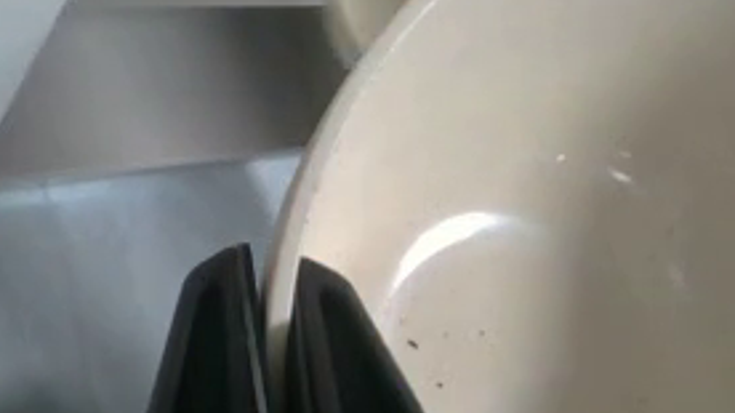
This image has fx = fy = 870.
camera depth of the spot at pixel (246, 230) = 96 cm
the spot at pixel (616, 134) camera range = 18 cm
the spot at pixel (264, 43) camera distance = 87 cm
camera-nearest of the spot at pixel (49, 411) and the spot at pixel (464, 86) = the spot at pixel (464, 86)
